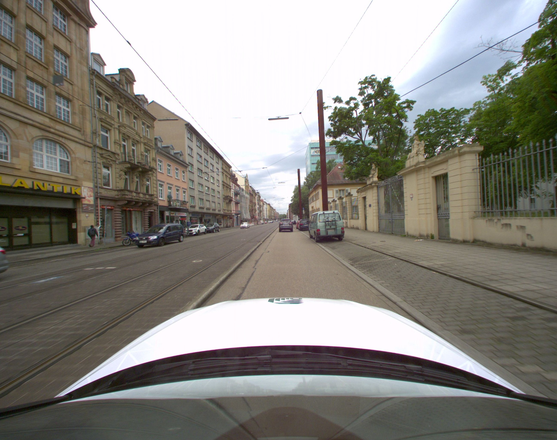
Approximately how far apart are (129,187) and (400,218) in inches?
1010

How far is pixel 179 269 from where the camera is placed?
643 centimetres

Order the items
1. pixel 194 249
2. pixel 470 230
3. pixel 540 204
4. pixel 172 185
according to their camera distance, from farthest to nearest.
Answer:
pixel 172 185, pixel 194 249, pixel 470 230, pixel 540 204

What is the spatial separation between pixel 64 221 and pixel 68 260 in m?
9.67

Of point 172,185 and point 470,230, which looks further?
point 172,185

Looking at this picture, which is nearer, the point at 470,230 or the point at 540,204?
the point at 540,204

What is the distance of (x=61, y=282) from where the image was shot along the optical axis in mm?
5422

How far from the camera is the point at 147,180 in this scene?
25888mm

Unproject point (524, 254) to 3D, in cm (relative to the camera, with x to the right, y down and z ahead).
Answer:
(696, 100, 601)

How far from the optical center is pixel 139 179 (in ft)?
77.9

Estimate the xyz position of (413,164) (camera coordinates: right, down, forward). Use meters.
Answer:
(7.24, -2.94, 11.52)

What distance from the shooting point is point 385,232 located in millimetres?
15643

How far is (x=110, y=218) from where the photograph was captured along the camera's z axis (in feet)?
65.5

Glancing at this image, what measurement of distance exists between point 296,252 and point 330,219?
14.3 feet

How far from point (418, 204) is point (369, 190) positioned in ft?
20.9

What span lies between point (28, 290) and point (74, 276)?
1298mm

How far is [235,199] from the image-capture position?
70260 mm

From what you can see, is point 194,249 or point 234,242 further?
point 234,242

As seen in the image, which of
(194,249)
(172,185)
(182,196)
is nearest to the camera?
(194,249)

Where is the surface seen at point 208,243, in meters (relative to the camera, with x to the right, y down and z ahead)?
(-5.14, 1.70, 14.50)

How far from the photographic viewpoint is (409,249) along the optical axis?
8.18 metres

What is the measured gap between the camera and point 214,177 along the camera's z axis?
50.1 m

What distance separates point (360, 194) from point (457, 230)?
11464mm
